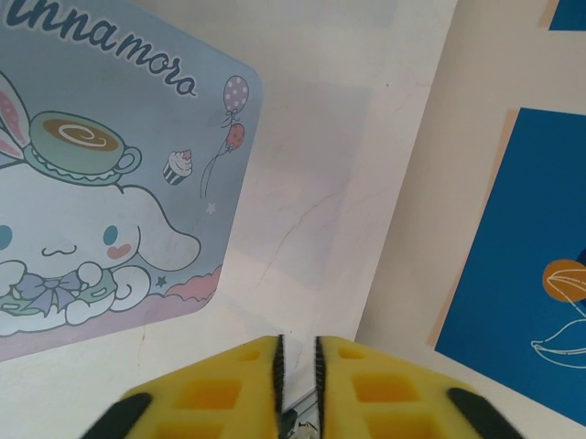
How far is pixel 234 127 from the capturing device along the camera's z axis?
0.173m

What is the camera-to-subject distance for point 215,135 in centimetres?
16.5

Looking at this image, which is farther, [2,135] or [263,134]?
[263,134]

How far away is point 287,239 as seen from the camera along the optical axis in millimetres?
377

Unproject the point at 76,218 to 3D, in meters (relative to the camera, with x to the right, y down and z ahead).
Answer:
(-0.078, 0.000, 0.128)

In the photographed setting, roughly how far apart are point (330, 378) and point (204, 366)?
26 mm

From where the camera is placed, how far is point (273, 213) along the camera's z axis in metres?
0.345

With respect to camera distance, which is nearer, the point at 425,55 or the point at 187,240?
the point at 187,240

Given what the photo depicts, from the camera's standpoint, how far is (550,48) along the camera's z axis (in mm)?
520

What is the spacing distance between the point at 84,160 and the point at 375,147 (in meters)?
0.405

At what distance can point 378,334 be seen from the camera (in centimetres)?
67.7

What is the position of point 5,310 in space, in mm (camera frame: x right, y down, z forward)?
(-96, 31, 119)

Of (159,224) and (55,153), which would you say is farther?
(159,224)

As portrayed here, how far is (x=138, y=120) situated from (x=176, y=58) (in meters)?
0.029

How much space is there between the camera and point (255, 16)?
0.838ft

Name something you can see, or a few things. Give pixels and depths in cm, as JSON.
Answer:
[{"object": "tin", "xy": [92, 183], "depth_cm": 12.8}]

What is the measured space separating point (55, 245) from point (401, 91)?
46.4 cm

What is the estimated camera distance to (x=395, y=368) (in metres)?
0.071
